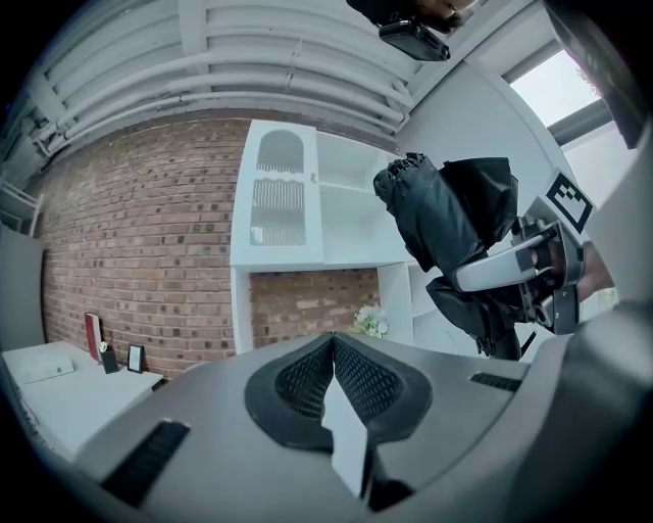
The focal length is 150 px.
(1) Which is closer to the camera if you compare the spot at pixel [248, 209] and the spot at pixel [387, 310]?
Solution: The spot at pixel [248, 209].
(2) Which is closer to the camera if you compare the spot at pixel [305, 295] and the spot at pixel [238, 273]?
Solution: The spot at pixel [238, 273].
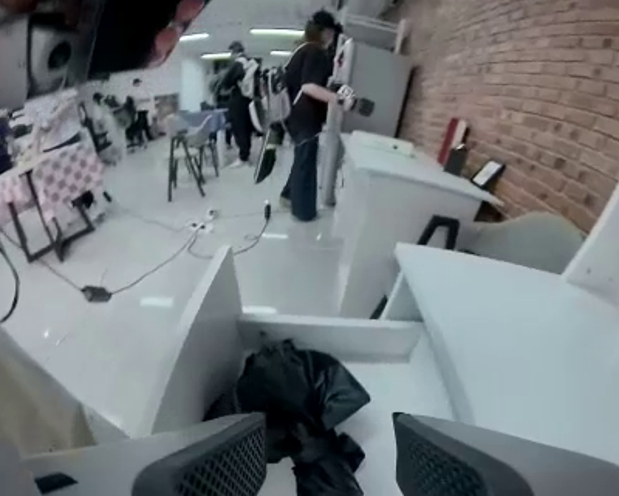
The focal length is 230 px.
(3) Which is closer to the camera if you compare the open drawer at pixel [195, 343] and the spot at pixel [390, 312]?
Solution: The open drawer at pixel [195, 343].
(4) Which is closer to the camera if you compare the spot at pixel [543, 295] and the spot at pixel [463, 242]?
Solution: The spot at pixel [543, 295].
